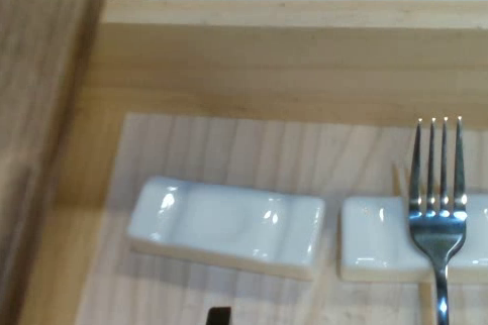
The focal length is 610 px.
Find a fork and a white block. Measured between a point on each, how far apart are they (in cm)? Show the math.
Fork: at (437, 222), depth ≈ 30.0 cm
White block: at (249, 229), depth ≈ 32.4 cm
Gap in the image plane ≈ 9.3 cm
Depth gap = 32.4 − 30.0 = 2.4 cm
Total distance = √(gap in the image plane² + depth gap²) = √(9.3² + 2.4²) = 9.6 cm
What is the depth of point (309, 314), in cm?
32.3
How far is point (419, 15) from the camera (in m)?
0.269
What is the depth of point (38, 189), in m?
0.254
